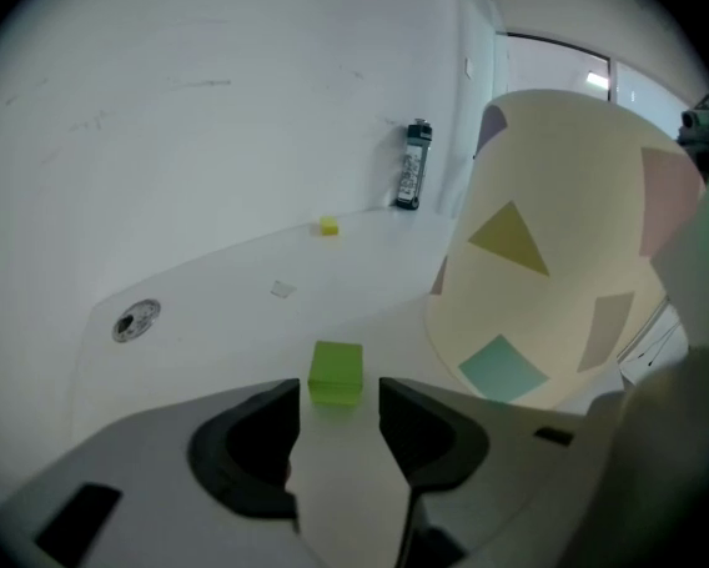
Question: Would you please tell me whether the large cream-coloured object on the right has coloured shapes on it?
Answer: Yes, it has several coloured shapes on its surface.

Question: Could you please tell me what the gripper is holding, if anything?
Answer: The gripper doesn't appear to be holding anything, though a green block sits just ahead between its open fingers.

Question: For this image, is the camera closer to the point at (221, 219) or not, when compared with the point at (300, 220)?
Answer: Yep

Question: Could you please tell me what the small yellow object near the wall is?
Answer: It looks like a small yellow block.

